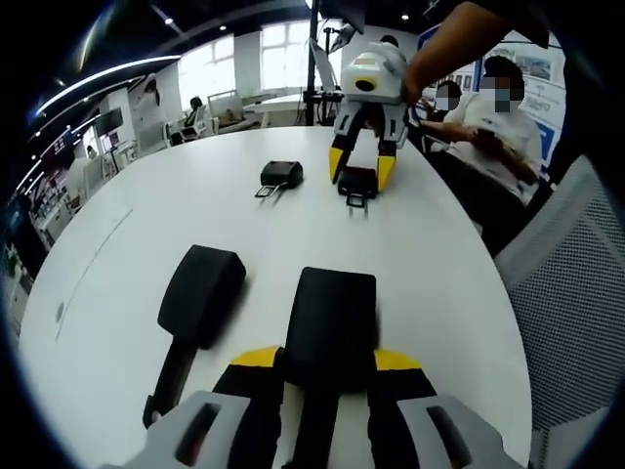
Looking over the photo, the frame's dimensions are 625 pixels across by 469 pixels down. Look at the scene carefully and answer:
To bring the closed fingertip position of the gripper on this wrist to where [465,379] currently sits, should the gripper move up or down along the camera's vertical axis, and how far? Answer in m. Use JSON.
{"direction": "down", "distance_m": 0.032}

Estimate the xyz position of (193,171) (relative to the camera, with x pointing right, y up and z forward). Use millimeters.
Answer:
(-259, 162, 337)

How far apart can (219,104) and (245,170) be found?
107.96 inches

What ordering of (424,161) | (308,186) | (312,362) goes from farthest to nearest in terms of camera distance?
1. (424,161)
2. (308,186)
3. (312,362)

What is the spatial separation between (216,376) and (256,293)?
71 millimetres

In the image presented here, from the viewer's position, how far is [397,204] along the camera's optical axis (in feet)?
0.787

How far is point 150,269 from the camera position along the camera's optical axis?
163mm

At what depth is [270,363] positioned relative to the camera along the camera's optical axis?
8.5 cm

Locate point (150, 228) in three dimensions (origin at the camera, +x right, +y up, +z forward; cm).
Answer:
(-23.7, 3.2, 21.2)

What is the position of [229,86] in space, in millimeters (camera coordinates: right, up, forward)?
(-1959, 3521, 3017)

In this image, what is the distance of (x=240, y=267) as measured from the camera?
0.149 meters

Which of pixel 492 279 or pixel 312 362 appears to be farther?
pixel 492 279

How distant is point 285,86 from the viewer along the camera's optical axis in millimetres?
3088

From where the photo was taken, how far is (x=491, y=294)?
0.145m

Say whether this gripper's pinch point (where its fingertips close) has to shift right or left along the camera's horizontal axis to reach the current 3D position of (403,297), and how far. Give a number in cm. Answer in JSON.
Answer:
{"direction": "right", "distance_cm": 6.0}

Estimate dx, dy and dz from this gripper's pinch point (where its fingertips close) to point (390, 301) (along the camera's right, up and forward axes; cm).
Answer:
(4.8, 2.1, 3.2)

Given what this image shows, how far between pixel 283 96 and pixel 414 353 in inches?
176.47

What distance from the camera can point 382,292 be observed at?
153 mm

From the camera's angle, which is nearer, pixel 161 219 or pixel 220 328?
pixel 220 328

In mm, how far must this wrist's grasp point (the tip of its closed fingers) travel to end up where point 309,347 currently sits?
23

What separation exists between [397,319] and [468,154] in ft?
3.086

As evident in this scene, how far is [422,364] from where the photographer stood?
11.1 cm

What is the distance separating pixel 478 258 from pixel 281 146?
420mm

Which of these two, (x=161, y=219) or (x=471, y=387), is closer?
(x=471, y=387)

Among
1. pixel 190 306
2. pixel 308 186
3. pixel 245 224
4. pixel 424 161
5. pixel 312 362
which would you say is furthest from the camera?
pixel 424 161

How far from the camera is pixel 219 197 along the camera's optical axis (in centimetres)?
25.3

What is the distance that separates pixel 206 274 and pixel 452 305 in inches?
7.52
